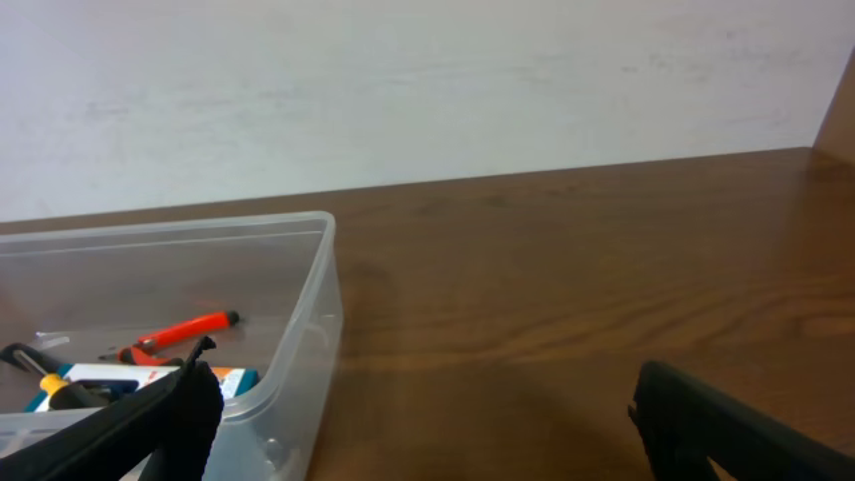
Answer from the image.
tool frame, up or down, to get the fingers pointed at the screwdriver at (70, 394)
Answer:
It's down in the gripper's frame.
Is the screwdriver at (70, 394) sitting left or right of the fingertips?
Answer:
From what I can see, left.
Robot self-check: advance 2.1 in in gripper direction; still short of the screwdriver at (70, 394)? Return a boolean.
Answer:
true
